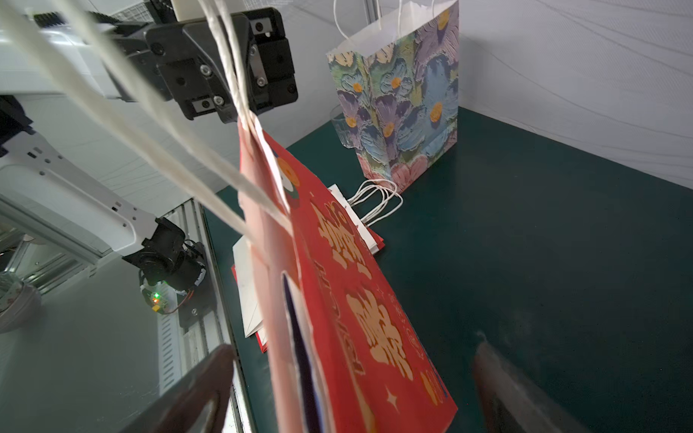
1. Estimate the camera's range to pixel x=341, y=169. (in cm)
Looks like 67.8 cm.
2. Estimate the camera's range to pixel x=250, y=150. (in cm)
Looks like 11.5 cm.
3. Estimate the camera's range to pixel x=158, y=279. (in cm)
Looks like 49.2 cm.
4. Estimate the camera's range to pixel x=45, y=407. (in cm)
Looks like 46.9 cm.
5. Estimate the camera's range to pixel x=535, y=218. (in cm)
Looks like 44.3 cm.
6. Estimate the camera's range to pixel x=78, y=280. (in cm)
Looks like 67.0 cm.
